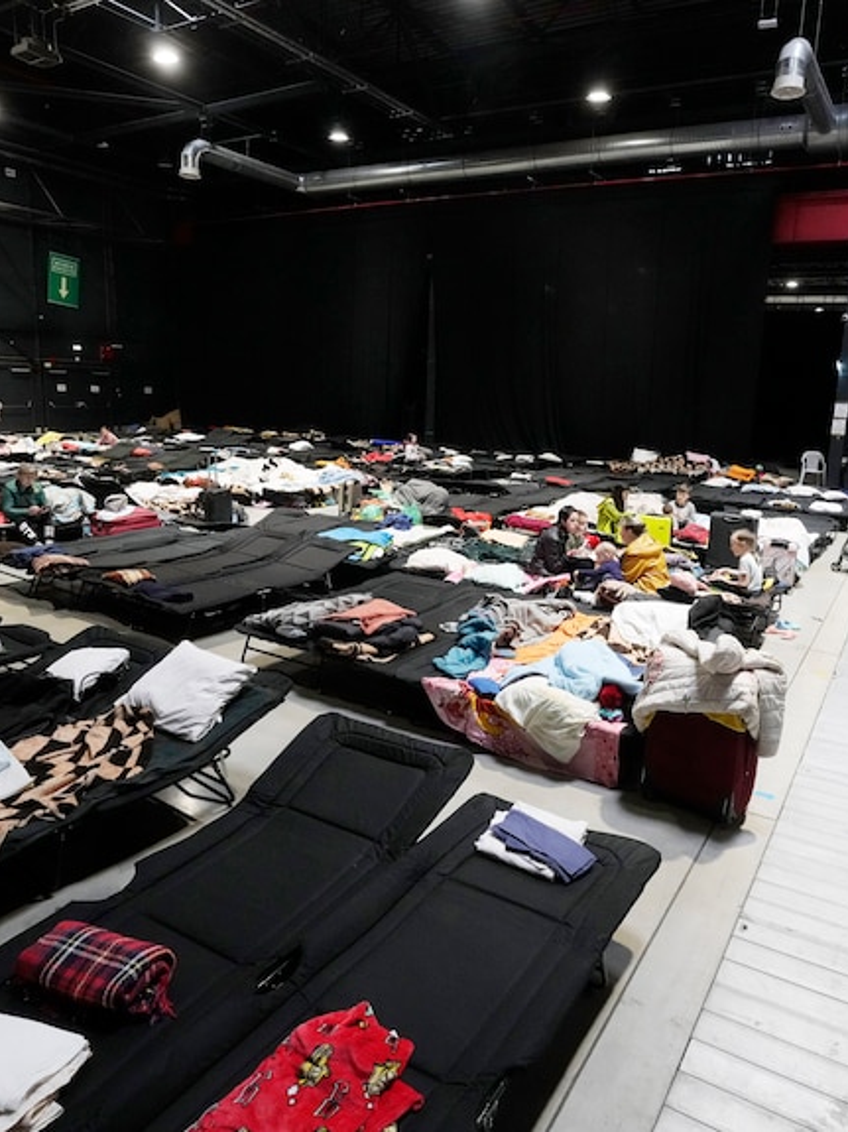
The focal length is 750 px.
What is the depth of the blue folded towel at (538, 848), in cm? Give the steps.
Edges: (497, 820), (588, 872)
Physical size ≈ 31.2 cm
Size in the image = √((588 − 497)² + (872 − 820)²) = 105 px
Depth = focal length × physical size ÷ size in the image = 750 × 31.2 ÷ 105 = 222.9 cm
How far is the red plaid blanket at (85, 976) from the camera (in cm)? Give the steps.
Edges: (17, 957), (172, 1002)
Physical size ≈ 36.8 cm
Size in the image = √((172 − 17)² + (1002 − 957)²) = 161 px
Depth = focal length × physical size ÷ size in the image = 750 × 36.8 ÷ 161 = 171.4 cm
